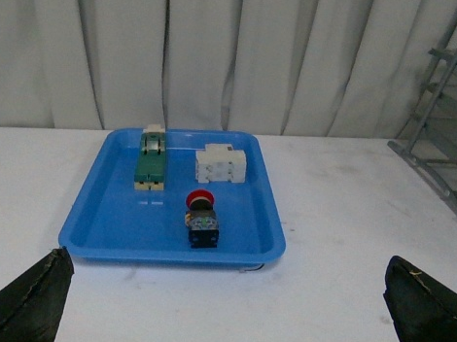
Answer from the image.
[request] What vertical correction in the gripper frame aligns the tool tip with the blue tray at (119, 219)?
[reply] Down: 25.3 centimetres
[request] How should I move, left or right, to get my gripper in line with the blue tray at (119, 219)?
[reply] Left
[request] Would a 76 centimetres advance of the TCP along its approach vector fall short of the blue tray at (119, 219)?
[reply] No
